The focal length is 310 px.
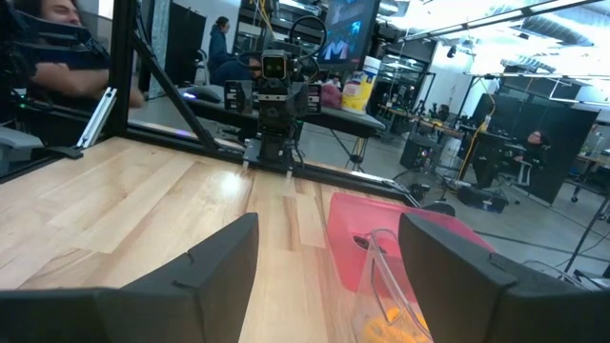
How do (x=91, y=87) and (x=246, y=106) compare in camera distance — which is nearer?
(x=246, y=106)

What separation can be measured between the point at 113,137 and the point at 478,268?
2.592ft

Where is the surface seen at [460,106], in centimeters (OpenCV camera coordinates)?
(263.1, -112.1, 508.1)

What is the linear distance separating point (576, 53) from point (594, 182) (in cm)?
218.7

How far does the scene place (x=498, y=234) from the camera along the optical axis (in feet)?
10.596

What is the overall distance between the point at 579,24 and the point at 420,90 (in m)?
2.154

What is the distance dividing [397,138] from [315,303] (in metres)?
5.640

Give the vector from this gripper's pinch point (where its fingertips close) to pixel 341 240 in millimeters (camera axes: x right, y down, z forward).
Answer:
(47, 78, 338)

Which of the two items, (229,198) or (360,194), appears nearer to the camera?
(229,198)

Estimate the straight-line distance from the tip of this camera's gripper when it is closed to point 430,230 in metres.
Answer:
0.033

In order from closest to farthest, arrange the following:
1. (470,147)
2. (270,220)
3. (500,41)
(270,220)
(470,147)
(500,41)

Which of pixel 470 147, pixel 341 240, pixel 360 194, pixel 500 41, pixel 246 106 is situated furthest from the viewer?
pixel 500 41

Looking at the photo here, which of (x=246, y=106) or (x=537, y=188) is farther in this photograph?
(x=537, y=188)

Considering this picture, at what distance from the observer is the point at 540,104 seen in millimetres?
4739

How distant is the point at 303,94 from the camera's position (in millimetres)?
566

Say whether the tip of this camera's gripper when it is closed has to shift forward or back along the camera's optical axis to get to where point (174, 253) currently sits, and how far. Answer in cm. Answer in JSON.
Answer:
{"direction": "forward", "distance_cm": 26.7}

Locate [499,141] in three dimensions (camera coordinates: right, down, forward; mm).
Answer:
(2577, -422, 3985)

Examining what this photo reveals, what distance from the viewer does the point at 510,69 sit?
15.858 feet

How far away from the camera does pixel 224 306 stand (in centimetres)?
7.0

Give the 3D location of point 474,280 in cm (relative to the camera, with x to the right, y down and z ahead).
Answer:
(3.8, 2.4, 6.8)

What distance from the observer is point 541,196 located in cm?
489.2

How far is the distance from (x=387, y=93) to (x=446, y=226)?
205.79 inches

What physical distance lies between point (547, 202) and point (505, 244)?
2.811 metres

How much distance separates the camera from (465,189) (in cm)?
400.5

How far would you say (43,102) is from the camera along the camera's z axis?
71.4cm

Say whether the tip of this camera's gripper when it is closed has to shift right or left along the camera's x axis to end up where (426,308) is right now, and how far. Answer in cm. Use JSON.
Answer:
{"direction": "right", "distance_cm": 2.5}

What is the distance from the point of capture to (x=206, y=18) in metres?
5.229
